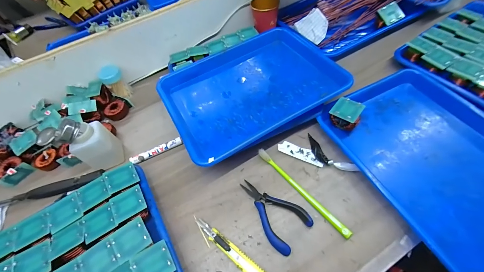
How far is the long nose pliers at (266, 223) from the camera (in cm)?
35.1
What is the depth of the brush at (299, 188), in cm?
36.5
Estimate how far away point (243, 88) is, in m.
0.44
